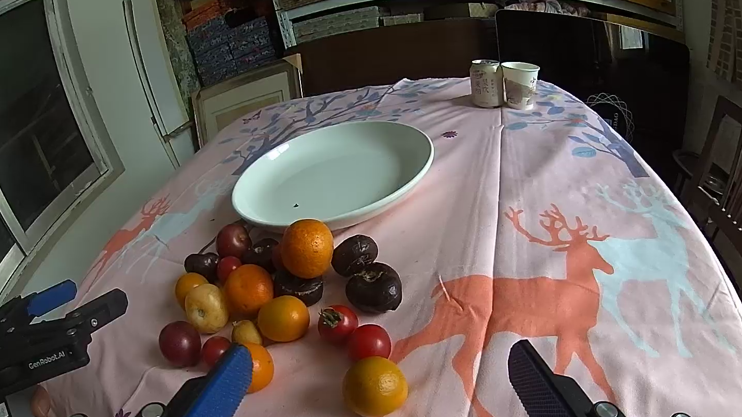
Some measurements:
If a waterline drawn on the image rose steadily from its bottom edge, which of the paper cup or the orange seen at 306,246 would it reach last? the paper cup
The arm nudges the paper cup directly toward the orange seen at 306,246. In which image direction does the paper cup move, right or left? left
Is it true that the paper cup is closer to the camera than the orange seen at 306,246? no
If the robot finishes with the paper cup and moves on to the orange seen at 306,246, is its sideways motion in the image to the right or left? left
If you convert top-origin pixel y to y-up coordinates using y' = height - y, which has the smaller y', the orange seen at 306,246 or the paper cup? the orange
